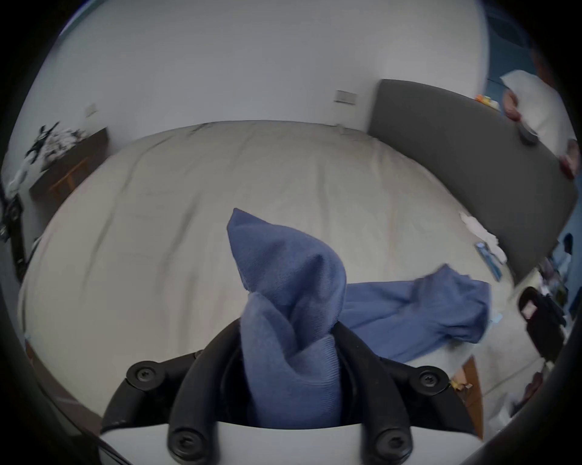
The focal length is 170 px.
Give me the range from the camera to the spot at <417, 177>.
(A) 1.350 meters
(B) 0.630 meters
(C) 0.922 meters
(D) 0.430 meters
B
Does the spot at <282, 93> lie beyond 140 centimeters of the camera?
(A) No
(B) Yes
A
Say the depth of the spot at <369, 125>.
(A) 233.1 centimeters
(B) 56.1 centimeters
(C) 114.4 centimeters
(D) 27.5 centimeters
C
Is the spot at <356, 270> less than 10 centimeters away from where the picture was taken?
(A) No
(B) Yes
A
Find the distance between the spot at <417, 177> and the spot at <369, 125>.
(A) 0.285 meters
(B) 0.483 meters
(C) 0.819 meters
C
